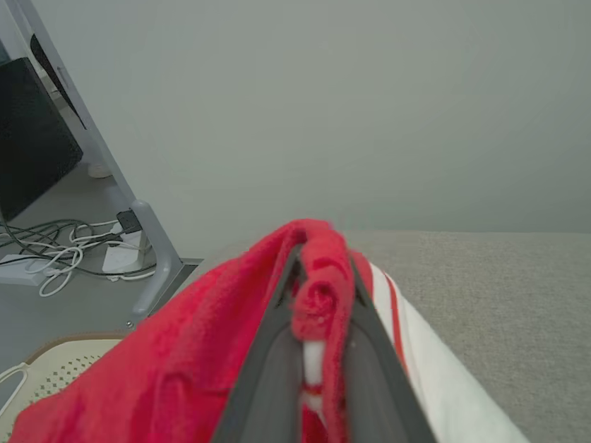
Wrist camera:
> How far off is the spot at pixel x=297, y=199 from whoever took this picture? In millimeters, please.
I'd estimate 623 mm.
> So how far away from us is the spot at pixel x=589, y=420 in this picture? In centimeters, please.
About 15.7 cm.
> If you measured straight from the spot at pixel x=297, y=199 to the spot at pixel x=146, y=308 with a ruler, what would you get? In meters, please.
roughly 0.415 m
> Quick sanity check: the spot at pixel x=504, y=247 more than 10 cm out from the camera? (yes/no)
yes
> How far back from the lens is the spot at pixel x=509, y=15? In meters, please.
Its depth is about 0.378 m.
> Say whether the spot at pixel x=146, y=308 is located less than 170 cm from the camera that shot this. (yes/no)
yes
